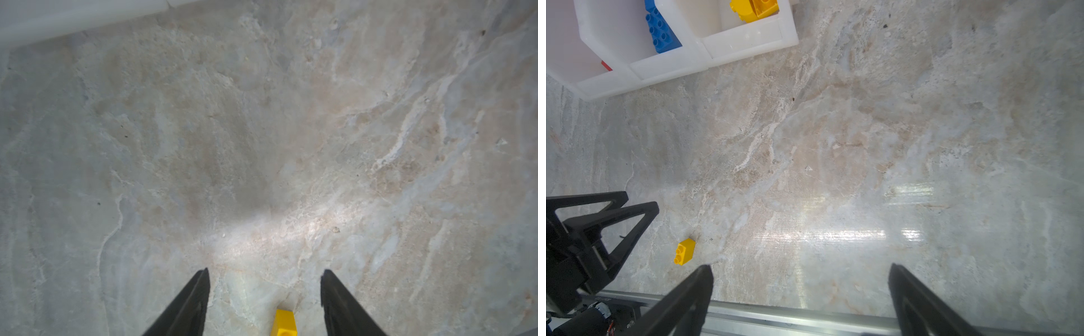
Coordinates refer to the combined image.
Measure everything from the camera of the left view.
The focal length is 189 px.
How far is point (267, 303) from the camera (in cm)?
16.8
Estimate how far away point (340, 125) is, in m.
0.150
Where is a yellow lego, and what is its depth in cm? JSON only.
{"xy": [283, 323], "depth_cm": 15.8}
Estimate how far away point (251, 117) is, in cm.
14.7
